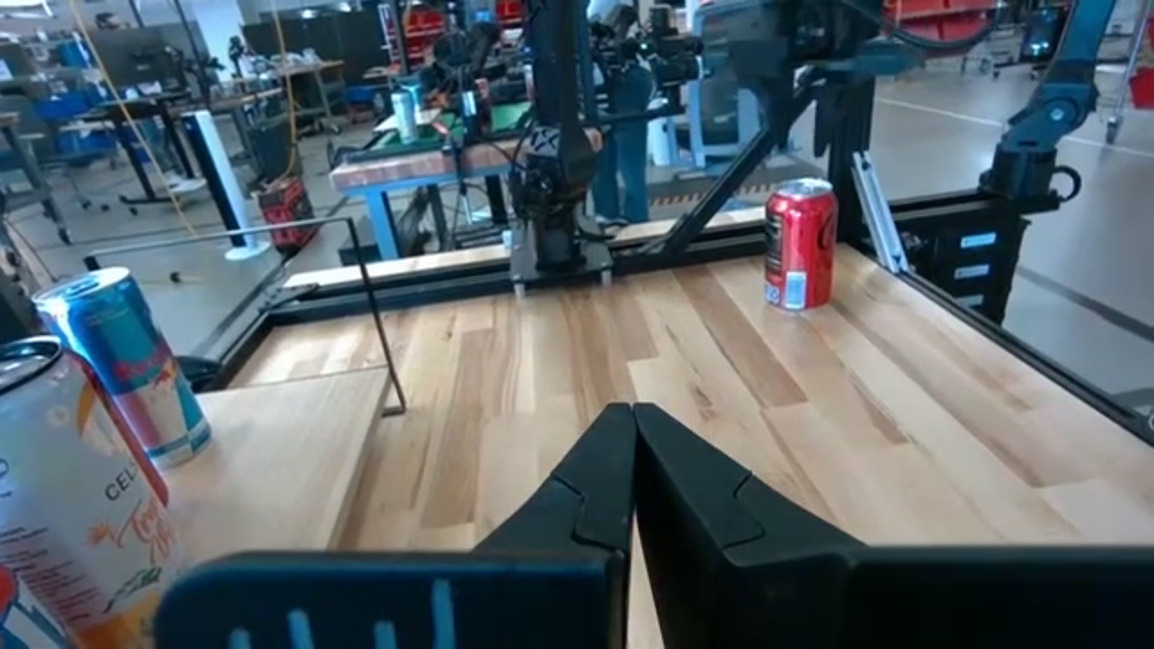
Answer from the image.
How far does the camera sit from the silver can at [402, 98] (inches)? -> It's about 76.0 in away.
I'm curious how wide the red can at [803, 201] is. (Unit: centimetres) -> 6.2 cm or so.
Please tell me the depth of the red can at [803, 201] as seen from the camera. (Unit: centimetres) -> The depth is 54.4 cm.
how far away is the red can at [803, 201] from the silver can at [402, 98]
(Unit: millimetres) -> Looks like 1727 mm.
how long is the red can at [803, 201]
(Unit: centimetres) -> About 12.6 cm, I think.
